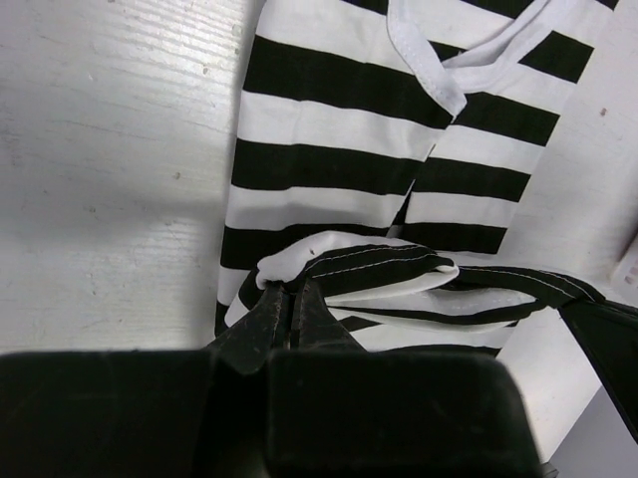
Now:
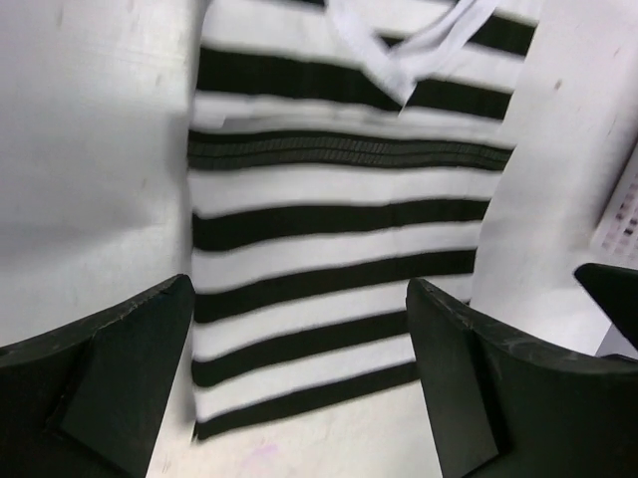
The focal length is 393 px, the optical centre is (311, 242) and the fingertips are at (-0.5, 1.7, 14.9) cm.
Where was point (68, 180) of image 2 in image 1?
[101, 163]
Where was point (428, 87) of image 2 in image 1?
[478, 102]
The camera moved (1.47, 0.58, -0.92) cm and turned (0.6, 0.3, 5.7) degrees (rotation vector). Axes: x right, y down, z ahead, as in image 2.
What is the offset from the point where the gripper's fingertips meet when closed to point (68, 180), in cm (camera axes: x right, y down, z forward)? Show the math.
In image 1: (101, 163)
Lens distortion: small, but the shift is too small to rely on once the turn is undone
Depth by eye ≈ 15.1 cm
Right of the camera ≈ -9.5 cm
Down from the camera ≈ -2.4 cm
From the fingertips = (right, down, depth) - fingertips = (-9.5, -2.4, 15.1) - (-0.5, 1.7, 14.9) = (-9.0, -4.1, 0.2) cm
Between the fingers? no
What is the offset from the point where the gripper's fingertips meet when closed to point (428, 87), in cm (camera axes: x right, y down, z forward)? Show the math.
In image 1: (478, 102)
Lens distortion: small
Corrected for the turn = (478, 102) rotated by (-0.6, -0.3, -5.7) degrees = (461, 91)
Shift in x = 461 - 428 = 33 px
Pixels from centre = 461 - 311 = 150 px
Depth = (focal length × move right - pixels from centre × move ahead) / shift = (393 × 1.47 - 150 × (-0.92)) / 33 = (577.71 - (-138)) / 33 = 715.71 / 33 = 21.7 cm
Right of the camera = (x - centre x) × depth / focal length = (428 - 311) × 21.7 / 393 = 6.5 cm
Down from the camera = (y - centre y) × depth / focal length = (87 - 242) × 21.7 / 393 = -8.6 cm
From the fingertips = (right, down, depth) - fingertips = (6.5, -8.6, 21.7) - (-0.5, 1.7, 14.9) = (7.0, -10.3, 6.8) cm
Between the fingers? no
